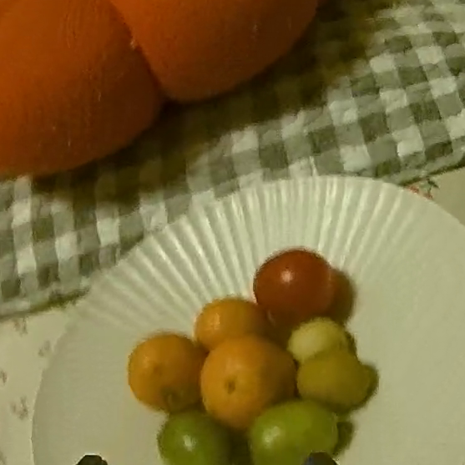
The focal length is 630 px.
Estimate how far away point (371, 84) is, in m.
0.339
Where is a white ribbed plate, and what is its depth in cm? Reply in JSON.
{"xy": [415, 260], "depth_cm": 26.2}
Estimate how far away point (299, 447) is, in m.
0.229
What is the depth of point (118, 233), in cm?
37.1
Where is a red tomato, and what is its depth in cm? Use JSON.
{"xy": [297, 280], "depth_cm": 27.0}
